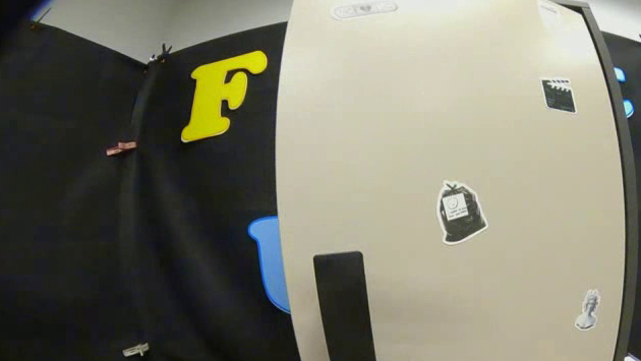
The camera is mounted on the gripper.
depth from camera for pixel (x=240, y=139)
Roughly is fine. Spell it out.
Thirty-six inches.

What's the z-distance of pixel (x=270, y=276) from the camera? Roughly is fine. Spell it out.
Thirty-two inches.

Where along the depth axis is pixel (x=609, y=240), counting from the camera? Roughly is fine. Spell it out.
Ten inches.

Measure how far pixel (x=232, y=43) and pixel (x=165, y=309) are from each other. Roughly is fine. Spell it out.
Thirty-seven inches.

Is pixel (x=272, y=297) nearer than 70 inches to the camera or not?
Yep.

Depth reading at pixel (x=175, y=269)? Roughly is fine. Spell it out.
Thirty-five inches.

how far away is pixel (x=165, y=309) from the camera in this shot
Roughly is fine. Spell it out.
Thirty-four inches.

